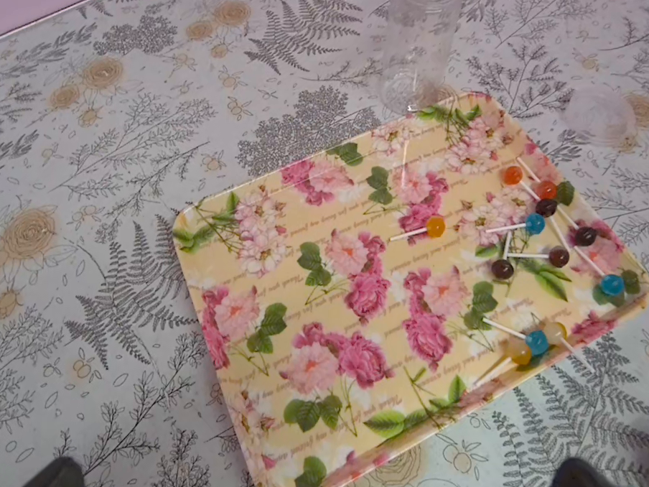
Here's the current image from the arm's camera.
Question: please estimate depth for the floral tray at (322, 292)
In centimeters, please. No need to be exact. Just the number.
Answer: 34

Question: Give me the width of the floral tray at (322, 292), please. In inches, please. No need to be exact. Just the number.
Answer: 12

